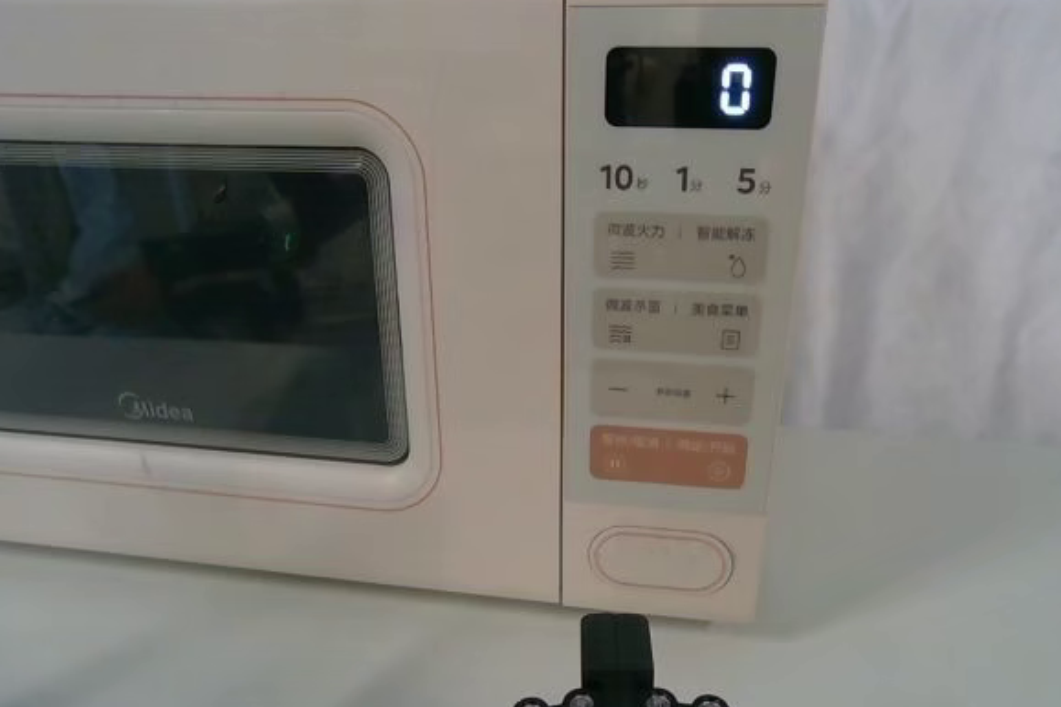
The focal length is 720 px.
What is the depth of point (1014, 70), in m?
0.489
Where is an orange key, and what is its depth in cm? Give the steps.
Location: (669, 458)
Opposite edges: (591, 452), (745, 462)
Size in the image = √((745 − 591)² + (462 − 452)²) = 154 px
Real size ≈ 5.8 cm
Distance from the camera = focal length × real size ÷ size in the image = 720 × 5.8 ÷ 154 = 27.1 cm
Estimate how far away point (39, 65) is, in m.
0.253
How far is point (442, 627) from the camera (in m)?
0.313
